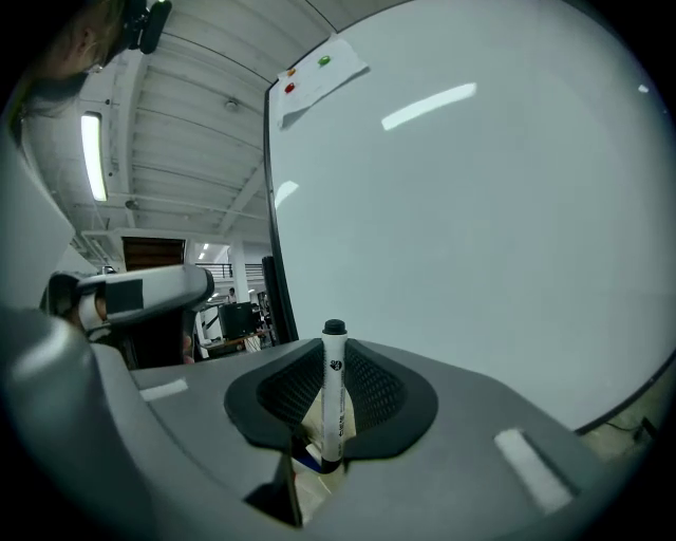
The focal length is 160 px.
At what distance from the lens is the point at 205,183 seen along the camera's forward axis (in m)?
1.609

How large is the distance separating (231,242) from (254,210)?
0.775m

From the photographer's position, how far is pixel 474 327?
9.9cm

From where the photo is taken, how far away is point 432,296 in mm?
119

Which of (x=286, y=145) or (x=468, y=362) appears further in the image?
(x=286, y=145)

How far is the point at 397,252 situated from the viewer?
0.136m

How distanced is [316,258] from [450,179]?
6.18 inches

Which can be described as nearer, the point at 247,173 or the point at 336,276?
the point at 336,276

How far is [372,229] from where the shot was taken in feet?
0.488

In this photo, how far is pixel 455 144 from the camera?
10.2cm

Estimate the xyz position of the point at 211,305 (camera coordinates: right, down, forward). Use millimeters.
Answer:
(-2416, 738, 2536)

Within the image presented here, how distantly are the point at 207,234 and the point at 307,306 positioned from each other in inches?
129.36

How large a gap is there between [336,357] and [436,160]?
179 millimetres

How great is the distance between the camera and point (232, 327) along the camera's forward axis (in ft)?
6.601

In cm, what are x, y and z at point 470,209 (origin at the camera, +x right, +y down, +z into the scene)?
(10.5, -4.6, 10.2)

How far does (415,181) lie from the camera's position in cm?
12.5

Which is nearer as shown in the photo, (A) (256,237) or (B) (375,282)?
(B) (375,282)

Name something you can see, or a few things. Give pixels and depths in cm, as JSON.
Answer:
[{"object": "black cap", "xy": [334, 328], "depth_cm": 9.7}]
